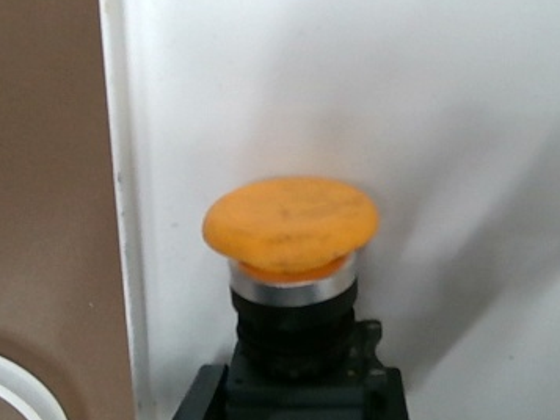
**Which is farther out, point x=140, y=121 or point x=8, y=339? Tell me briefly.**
Probably point x=8, y=339.

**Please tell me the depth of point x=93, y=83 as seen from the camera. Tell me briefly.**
Around 0.370 meters.

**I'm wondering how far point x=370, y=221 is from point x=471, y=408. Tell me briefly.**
About 0.086 meters.

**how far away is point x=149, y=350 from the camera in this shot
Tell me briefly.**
Looks like 0.188 meters.

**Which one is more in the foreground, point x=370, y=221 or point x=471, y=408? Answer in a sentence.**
I'd say point x=370, y=221.

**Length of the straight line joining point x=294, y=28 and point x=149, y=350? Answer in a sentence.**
They're about 0.104 meters apart.

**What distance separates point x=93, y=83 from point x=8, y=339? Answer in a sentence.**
It comes to 0.194 meters.

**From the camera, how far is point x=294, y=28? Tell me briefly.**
Looks like 0.150 meters.

